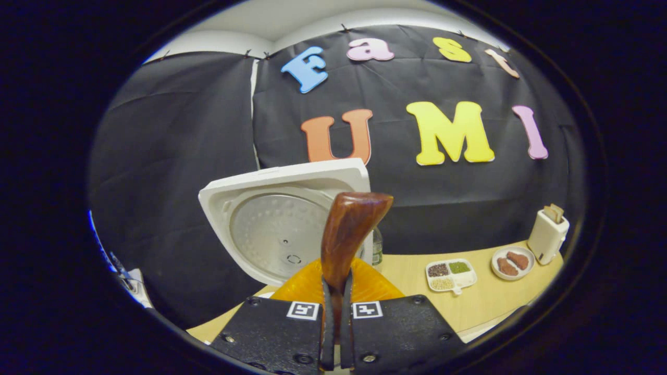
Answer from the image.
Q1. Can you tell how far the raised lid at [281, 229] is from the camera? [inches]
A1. 7.7

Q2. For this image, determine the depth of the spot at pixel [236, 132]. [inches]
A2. 26.6

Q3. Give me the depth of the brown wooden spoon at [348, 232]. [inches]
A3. 3.3

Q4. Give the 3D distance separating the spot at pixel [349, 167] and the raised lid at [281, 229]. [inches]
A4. 4.7

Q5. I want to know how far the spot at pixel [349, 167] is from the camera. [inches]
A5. 5.8

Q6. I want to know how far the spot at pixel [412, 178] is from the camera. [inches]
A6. 23.4

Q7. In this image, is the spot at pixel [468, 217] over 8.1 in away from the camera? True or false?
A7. true

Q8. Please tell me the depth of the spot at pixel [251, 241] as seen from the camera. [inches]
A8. 8.3

